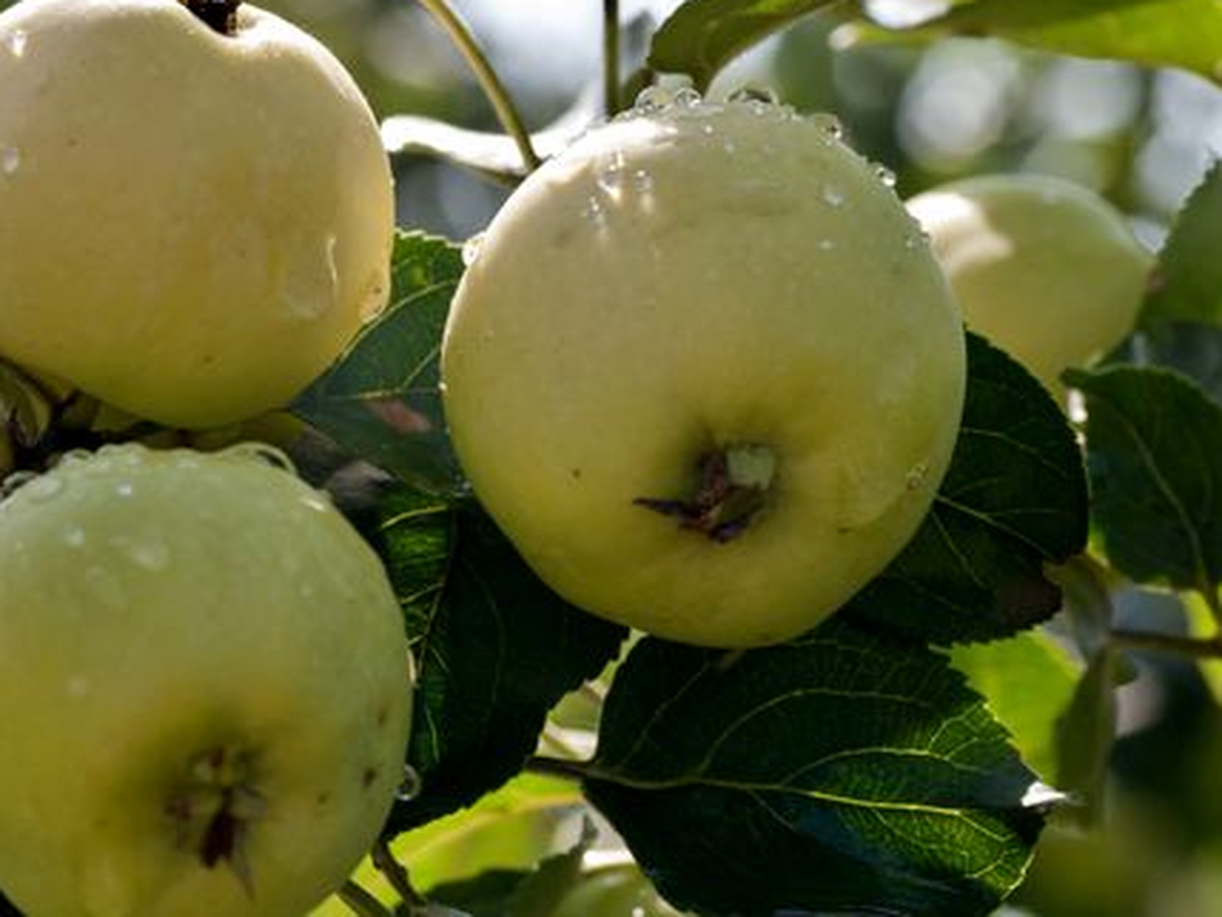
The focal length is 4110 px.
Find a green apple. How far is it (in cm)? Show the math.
Location: (705, 374)
Edges: (682, 106), (727, 642)
Apparent size = √((727 − 682)² + (642 − 106)²) = 538 px
Real size ≈ 7.0 cm
Depth = focal length × real size / apparent size = 4110 × 7.0 / 538 = 53.5 cm
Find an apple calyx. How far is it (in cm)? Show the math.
Location: (217, 810)
Edges: (212, 750), (249, 892)
Apparent size = √((249 − 212)² + (892 − 750)²) = 147 px
Real size ≈ 1.8 cm
Depth = focal length × real size / apparent size = 4110 × 1.8 / 147 = 50.3 cm
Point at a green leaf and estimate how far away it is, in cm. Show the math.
Location: (477, 650)
Edges: (460, 508), (494, 787)
Apparent size = √((494 − 460)² + (787 − 508)²) = 281 px
Real size ≈ 4.1 cm
Depth = focal length × real size / apparent size = 4110 × 4.1 / 281 = 60.0 cm
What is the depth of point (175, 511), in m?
0.503
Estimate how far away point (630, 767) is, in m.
0.629
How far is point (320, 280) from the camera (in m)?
0.563
